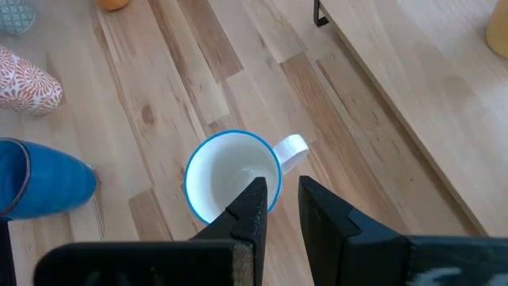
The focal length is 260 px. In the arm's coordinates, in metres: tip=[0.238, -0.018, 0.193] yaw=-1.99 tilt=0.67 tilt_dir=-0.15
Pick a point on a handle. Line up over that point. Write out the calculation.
Handle: pixel (291, 148)
Going straight down, the gripper lands at: (303, 206)
Offset right in the picture ≈ -0.005 m
Offset up in the picture ≈ 0.046 m
Picture right, in the arm's axes = (cos(yaw), sin(yaw)) = (cos(-1.99), sin(-1.99)) = (-0.407, -0.913)
Picture up, in the arm's axes = (-sin(yaw), cos(yaw)) = (0.913, -0.407)
Move = offset right * picture right + offset up * picture up = -0.005 * (-0.407, -0.913) + 0.046 * (0.913, -0.407) = (0.044, -0.014) m
Goal = tip + move = (0.238, -0.018) + (0.044, -0.014) = (0.282, -0.032) m
Length of the move = sqrt(0.044^2 + (-0.014)^2) = 0.046 m
Lined up before the move (within 0.02 m)? 0.046 >= 0.02, so no
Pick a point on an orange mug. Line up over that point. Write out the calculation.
Orange mug: pixel (30, 90)
Going straight down, the gripper lands at: (303, 206)
Offset right in the picture ≈ -0.366 m
Offset up in the picture ≈ 0.155 m
Picture right, in the arm's axes = (cos(yaw), sin(yaw)) = (cos(-1.99), sin(-1.99)) = (-0.407, -0.913)
Picture up, in the arm's axes = (-sin(yaw), cos(yaw)) = (0.913, -0.407)
Move = offset right * picture right + offset up * picture up = -0.366 * (-0.407, -0.913) + 0.155 * (0.913, -0.407) = (0.290, 0.271) m
Goal = tip + move = (0.238, -0.018) + (0.290, 0.271) = (0.528, 0.253) m
Length of the move = sqrt(0.290^2 + 0.271^2) = 0.397 m
Lined up before the move (within 0.02 m)? 0.397 >= 0.02, so no
